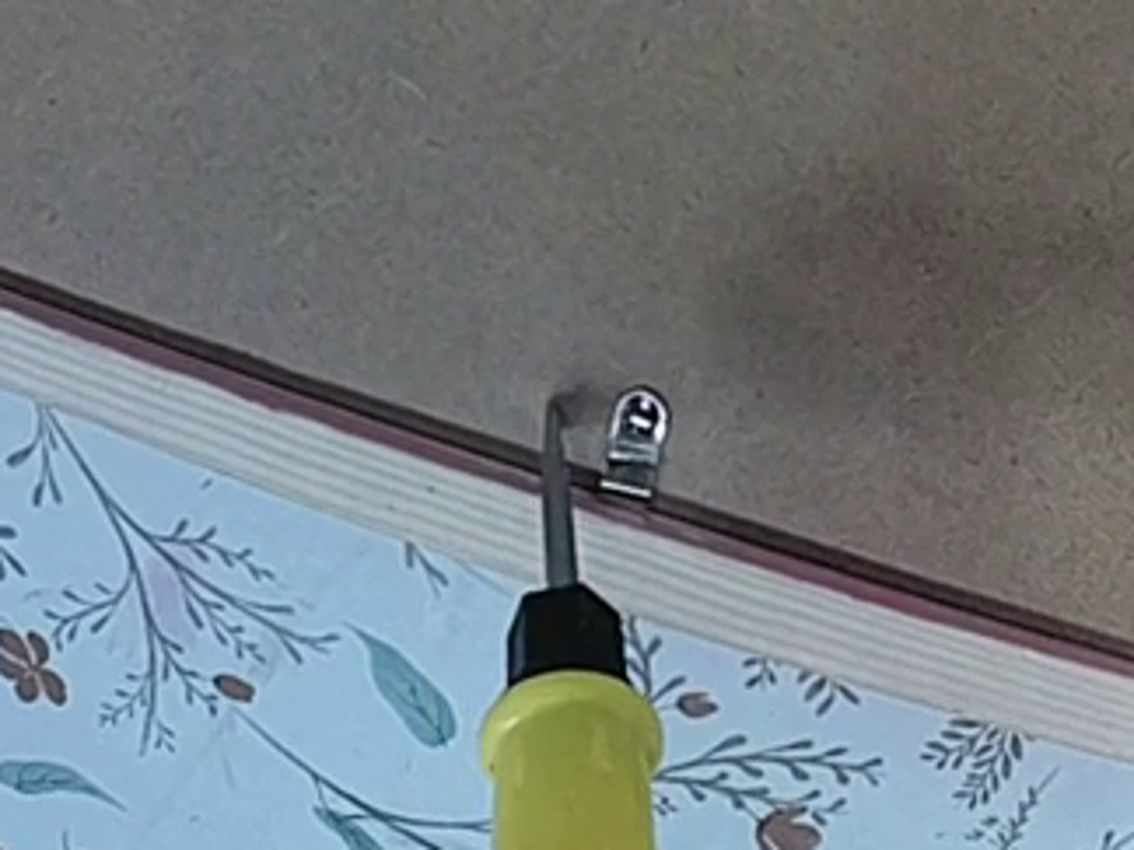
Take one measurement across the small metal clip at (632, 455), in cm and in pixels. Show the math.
Actual size: about 1.6 cm
Opposite edges: (625, 494), (646, 391)
Apparent size = sqrt((646 - 625)^2 + (494 - 391)^2) = 105 px
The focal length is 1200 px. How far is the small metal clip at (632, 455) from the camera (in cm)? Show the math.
Depth = focal length * actual size / apparent size = 1200 * 1.6 / 105 = 18.3 cm
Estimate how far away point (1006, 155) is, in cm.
15.9
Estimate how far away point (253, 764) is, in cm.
21.8
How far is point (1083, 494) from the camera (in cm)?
16.8
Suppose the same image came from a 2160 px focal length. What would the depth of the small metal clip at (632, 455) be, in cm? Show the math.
Depth = focal length * actual size / apparent size = 2160 * 1.6 / 105 = 32.9 cm
